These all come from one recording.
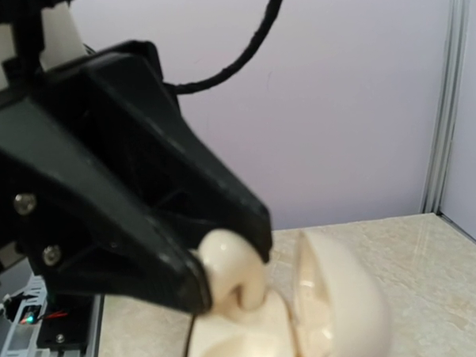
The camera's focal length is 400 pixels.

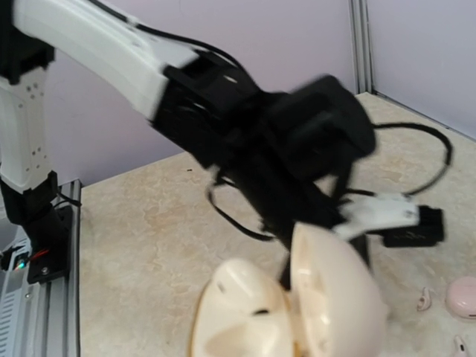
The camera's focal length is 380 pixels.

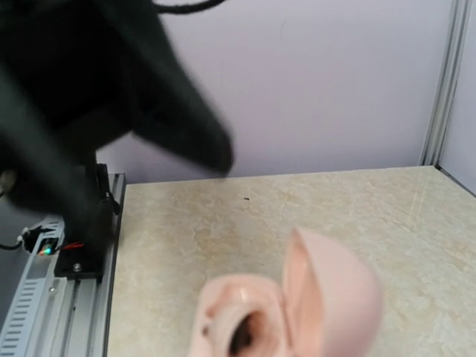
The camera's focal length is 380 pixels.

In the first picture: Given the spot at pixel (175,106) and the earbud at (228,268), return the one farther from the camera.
spot at pixel (175,106)
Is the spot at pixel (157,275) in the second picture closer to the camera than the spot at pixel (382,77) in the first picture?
yes
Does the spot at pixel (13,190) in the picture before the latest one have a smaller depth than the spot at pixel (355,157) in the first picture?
yes
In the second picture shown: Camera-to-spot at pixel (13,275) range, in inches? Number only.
22.0
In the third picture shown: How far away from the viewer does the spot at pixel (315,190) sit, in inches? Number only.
29.0
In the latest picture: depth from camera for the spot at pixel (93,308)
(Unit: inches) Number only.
17.5
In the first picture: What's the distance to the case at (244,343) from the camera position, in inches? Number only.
3.4
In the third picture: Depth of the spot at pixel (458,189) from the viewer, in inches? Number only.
29.5
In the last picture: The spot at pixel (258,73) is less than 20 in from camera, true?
no
